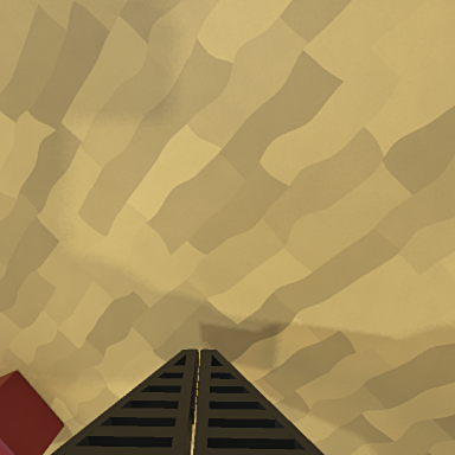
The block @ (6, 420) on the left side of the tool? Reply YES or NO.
YES.
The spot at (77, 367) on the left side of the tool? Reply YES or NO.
YES.
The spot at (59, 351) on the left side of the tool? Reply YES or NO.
YES.
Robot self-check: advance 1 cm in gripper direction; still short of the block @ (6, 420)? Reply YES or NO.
YES.
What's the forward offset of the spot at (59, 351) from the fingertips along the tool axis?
0.042 m.
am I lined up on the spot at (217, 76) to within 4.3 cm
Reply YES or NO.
NO.
